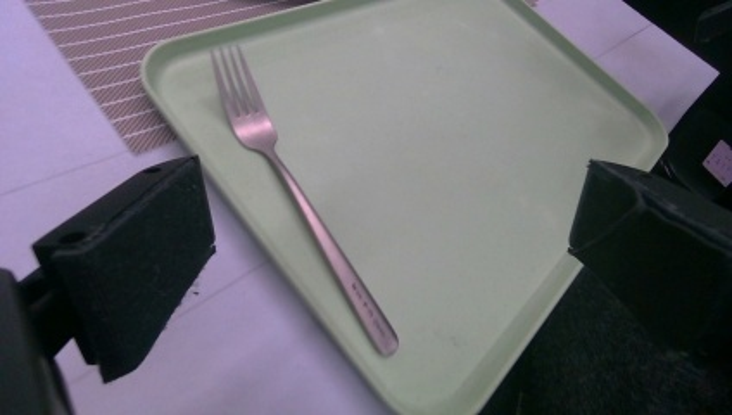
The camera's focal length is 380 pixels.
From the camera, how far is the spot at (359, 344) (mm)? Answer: It's 178 mm away.
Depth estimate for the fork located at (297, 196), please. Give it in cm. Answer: 20.5 cm.
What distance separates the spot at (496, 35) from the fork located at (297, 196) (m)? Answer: Best guess: 0.277 m.
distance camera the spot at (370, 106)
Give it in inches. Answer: Roughly 10.3 in from the viewpoint.
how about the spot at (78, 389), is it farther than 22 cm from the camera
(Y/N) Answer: N
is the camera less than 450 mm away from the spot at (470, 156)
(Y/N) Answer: Y
